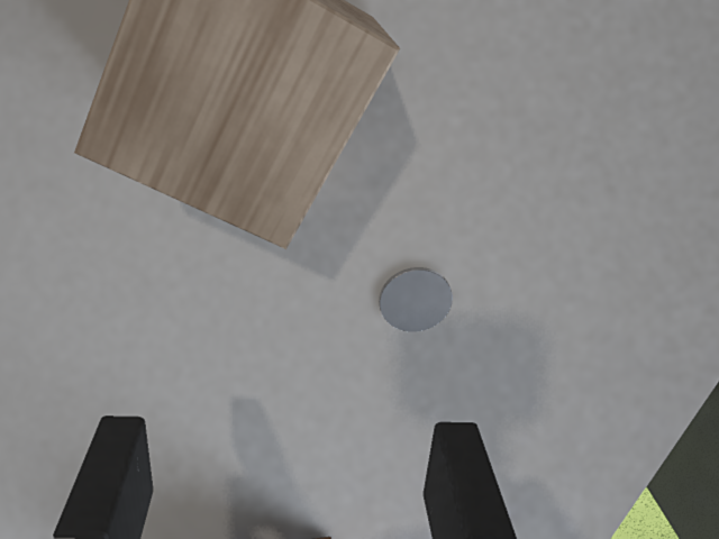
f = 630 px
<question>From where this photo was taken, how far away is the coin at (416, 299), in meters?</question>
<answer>0.205 meters.</answer>
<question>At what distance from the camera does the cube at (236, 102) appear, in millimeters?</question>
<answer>123 millimeters.</answer>
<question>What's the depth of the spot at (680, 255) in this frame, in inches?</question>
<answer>8.2 inches.</answer>
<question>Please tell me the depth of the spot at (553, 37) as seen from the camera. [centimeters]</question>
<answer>17.1 centimeters.</answer>
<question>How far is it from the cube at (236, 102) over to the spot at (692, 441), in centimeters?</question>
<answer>70.0 centimeters.</answer>
